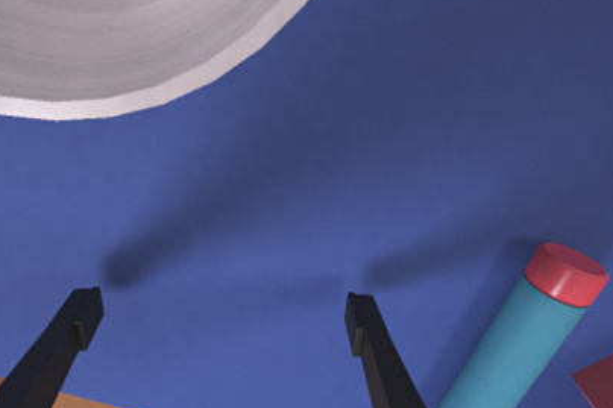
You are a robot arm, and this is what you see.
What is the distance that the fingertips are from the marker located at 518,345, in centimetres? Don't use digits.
Eight centimetres
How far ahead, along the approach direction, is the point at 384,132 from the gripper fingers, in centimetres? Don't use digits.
One centimetre
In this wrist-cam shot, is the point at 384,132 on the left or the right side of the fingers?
Right
